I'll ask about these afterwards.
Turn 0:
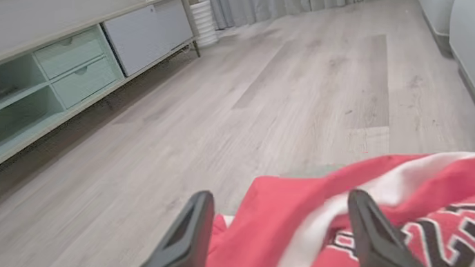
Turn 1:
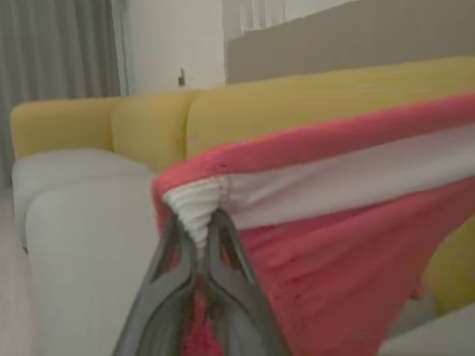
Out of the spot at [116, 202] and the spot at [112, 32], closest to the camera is the spot at [116, 202].
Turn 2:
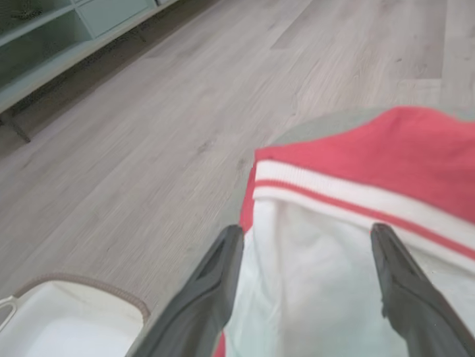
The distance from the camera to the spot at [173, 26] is 2.18 m.
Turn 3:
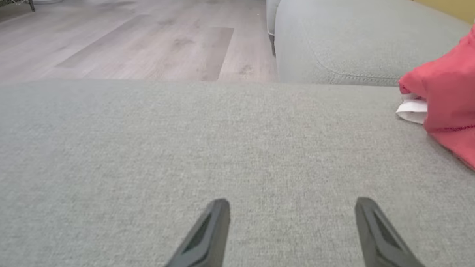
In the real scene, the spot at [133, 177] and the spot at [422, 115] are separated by 0.24 m, point to point.
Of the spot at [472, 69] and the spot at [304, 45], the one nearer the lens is the spot at [472, 69].
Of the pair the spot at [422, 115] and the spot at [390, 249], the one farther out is the spot at [422, 115].
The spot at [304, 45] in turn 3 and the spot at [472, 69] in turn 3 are 0.55 m apart.
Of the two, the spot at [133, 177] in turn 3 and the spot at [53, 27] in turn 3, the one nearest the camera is the spot at [133, 177] in turn 3.
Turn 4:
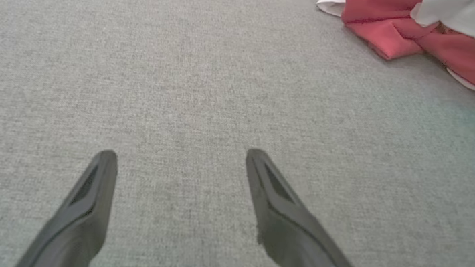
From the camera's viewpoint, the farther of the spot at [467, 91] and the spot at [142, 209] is the spot at [467, 91].
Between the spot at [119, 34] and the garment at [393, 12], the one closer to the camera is the spot at [119, 34].
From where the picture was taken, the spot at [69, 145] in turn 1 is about 2.46 m away.
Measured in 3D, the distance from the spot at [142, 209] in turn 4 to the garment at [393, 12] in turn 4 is 0.23 m.
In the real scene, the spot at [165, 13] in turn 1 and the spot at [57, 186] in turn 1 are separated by 1.47 m, point to point.
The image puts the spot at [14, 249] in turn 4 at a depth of 0.10 m.
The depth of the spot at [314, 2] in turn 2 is 1.81 m.
